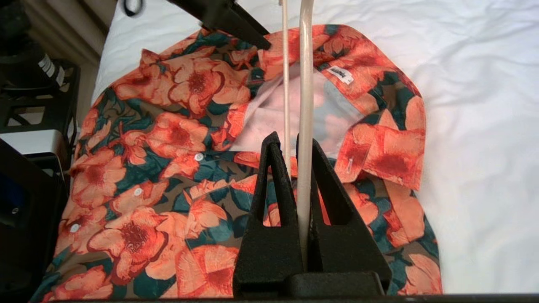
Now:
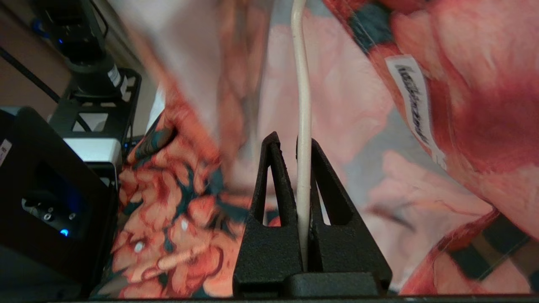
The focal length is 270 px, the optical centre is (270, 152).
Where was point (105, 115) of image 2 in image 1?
[42, 108]
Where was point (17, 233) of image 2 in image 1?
out of view
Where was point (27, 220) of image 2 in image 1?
out of view
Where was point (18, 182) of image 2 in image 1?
out of view
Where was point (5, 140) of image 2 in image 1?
out of view
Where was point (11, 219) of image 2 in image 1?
out of view
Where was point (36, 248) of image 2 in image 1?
out of view
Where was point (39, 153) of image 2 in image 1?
out of view
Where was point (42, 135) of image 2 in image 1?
out of view
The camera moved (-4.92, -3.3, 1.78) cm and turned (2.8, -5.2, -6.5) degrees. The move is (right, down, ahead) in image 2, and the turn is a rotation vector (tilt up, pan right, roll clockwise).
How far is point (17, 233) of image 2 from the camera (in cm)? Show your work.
Same point in image 1: out of view, so can't triangulate
Depth by eye: about 26.3 cm
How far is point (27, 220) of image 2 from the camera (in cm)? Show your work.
Same point in image 1: out of view, so can't triangulate
Depth by eye: about 27.5 cm
